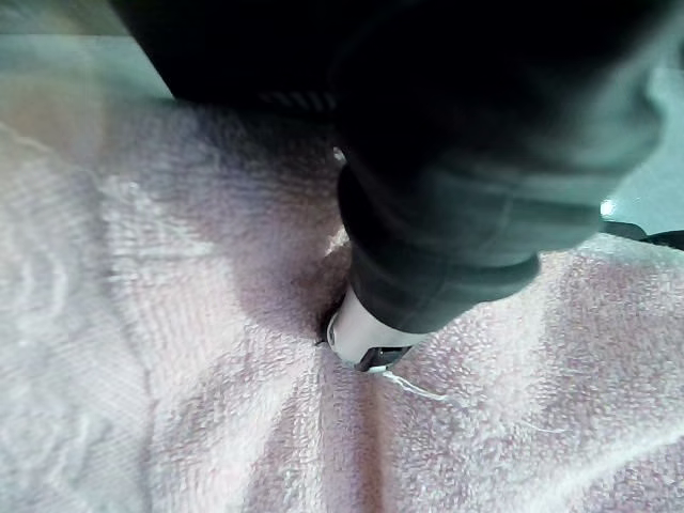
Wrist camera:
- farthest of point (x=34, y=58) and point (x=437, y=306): point (x=34, y=58)
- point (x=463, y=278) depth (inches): 2.8
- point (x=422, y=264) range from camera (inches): 2.8
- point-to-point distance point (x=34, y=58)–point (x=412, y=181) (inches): 10.3
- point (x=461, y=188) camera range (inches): 2.1
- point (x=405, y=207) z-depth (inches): 2.5
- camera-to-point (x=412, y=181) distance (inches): 2.4
